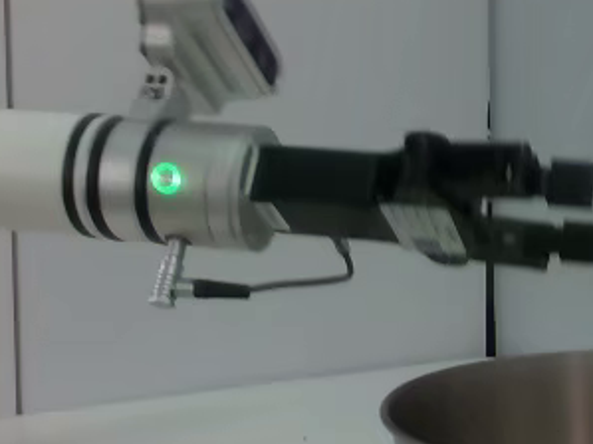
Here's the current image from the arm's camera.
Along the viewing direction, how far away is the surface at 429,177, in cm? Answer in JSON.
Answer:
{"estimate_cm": 51.7}
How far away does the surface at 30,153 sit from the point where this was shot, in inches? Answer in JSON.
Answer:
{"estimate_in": 23.6}
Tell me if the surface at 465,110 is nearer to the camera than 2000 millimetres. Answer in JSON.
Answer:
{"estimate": true}
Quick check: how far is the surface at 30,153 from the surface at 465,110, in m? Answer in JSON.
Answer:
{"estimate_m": 0.507}
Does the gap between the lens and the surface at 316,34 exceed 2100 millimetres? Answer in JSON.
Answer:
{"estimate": false}
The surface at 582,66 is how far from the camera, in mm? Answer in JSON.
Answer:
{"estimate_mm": 929}
